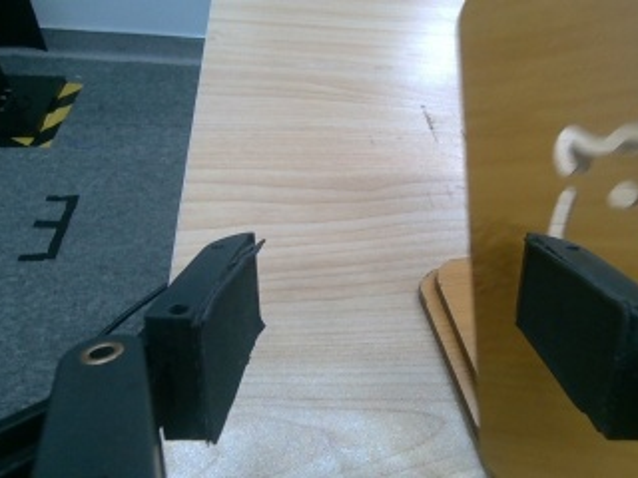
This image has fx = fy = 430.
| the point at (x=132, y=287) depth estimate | 913 mm |
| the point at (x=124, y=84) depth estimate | 1422 mm |
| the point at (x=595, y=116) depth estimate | 104 mm |
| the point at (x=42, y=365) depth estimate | 793 mm |
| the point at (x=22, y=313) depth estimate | 860 mm |
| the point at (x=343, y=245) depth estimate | 203 mm |
